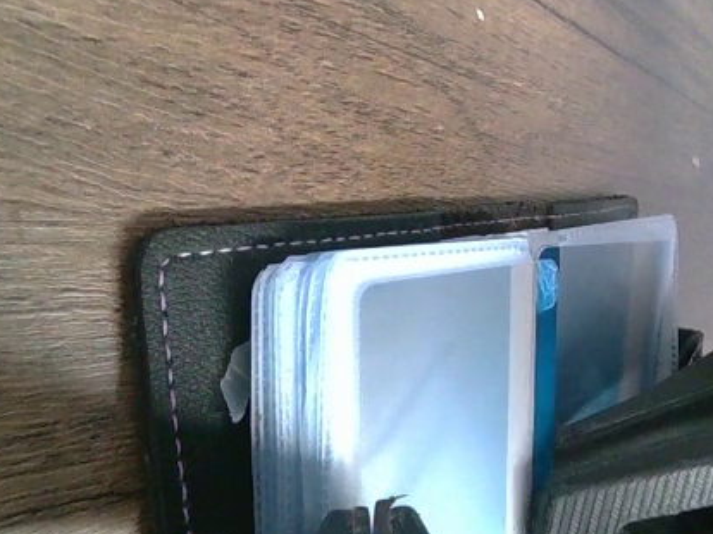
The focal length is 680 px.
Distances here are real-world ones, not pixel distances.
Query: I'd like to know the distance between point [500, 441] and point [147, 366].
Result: roughly 70 mm
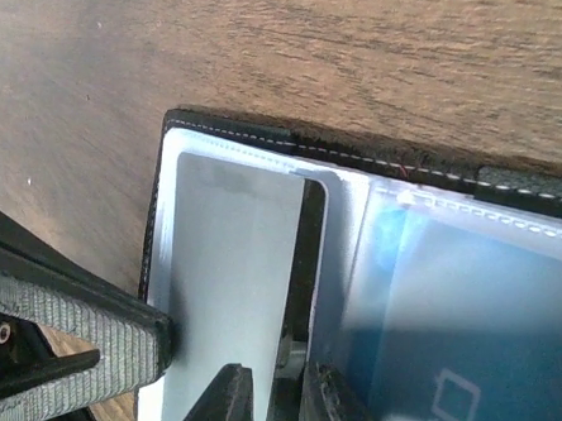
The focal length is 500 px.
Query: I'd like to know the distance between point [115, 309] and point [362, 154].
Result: roughly 71 mm
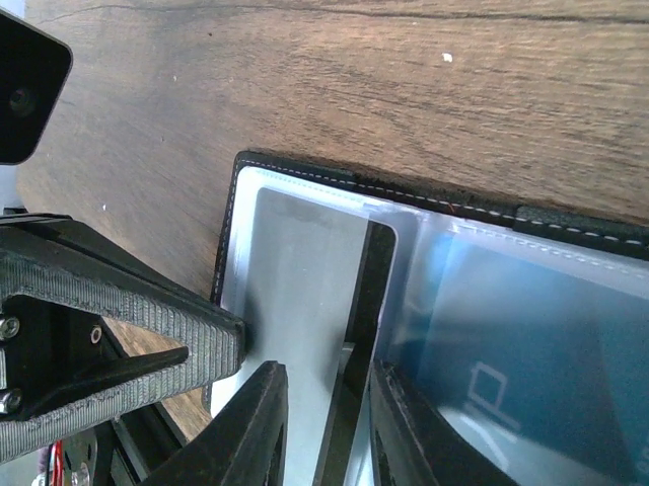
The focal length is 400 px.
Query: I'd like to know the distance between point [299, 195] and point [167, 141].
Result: roughly 109 mm
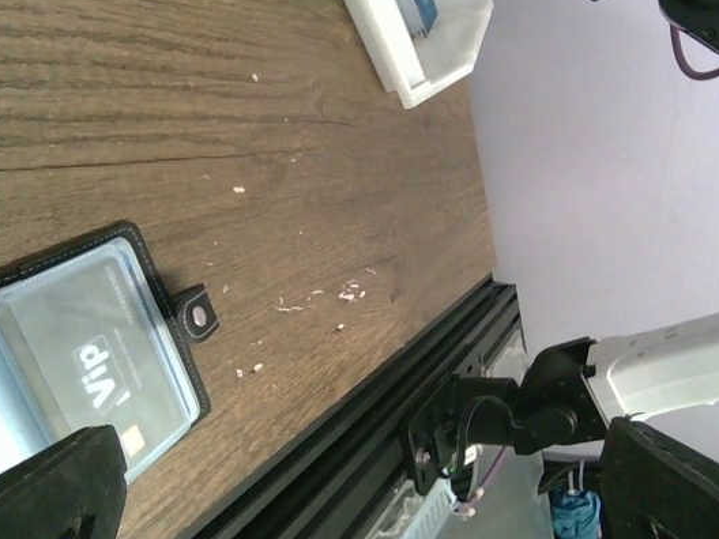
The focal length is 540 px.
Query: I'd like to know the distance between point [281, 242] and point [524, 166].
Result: roughly 501 mm
